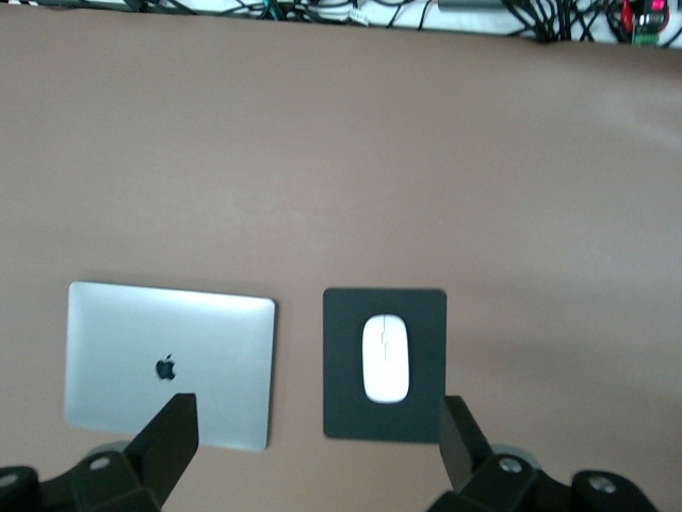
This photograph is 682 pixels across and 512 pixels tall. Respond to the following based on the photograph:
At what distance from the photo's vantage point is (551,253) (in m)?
0.530

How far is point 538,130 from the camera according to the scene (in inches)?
20.80

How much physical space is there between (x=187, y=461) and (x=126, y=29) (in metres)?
0.642

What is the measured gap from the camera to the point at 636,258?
0.521 m

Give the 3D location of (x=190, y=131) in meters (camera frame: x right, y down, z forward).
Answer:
(-0.215, -0.180, 0.573)

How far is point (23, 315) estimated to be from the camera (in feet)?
1.986

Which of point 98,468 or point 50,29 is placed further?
point 50,29

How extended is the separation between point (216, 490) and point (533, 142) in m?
0.642

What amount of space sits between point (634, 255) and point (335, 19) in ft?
1.631

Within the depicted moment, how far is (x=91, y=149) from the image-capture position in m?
0.588

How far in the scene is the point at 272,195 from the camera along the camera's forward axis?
0.564 meters

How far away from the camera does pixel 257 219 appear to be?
0.567m

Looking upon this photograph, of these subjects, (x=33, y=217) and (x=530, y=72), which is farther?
(x=33, y=217)

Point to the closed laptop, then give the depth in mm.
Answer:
(161, 358), 578 mm

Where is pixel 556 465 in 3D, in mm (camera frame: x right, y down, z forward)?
(279, 269, 537)

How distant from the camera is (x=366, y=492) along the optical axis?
0.563 metres

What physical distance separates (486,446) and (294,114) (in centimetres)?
51.9

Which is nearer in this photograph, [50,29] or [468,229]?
[468,229]
